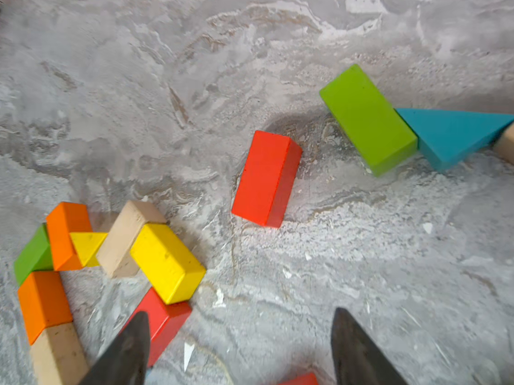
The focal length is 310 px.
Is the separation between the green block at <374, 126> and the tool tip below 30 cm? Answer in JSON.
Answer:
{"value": true}
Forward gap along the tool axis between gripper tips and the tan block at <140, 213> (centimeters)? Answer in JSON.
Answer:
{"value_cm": 15.0}
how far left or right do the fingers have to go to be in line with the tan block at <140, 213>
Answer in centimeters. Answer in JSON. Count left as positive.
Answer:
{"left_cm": 9.0}
